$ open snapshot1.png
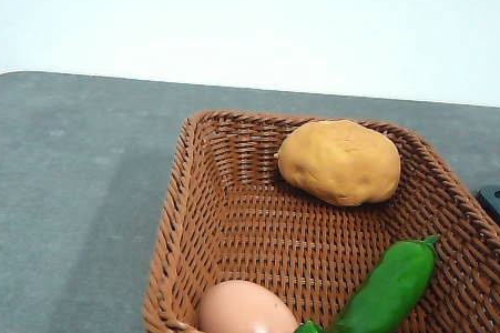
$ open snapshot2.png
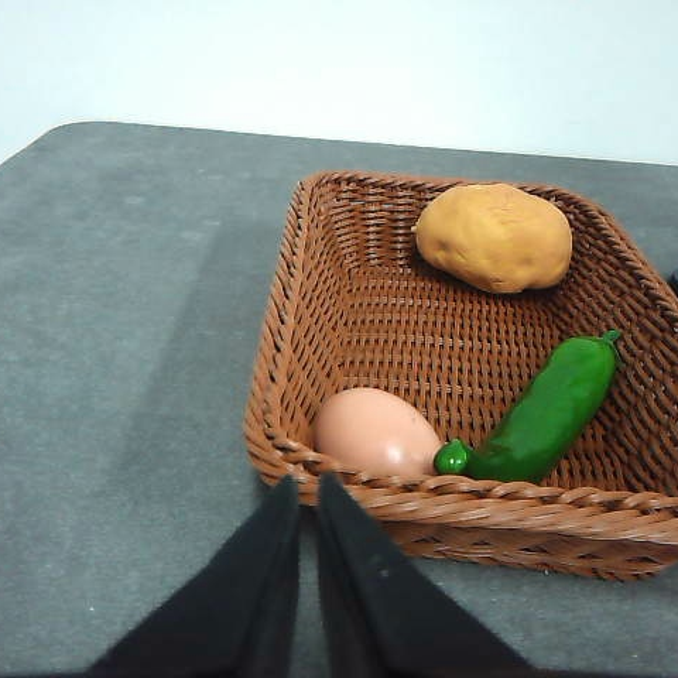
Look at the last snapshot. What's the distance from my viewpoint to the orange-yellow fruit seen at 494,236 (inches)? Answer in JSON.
{"value_in": 14.6}
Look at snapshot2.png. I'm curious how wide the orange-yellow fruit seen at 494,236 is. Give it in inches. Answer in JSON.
{"value_in": 2.5}
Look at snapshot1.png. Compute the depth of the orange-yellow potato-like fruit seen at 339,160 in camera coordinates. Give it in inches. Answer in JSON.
{"value_in": 14.5}
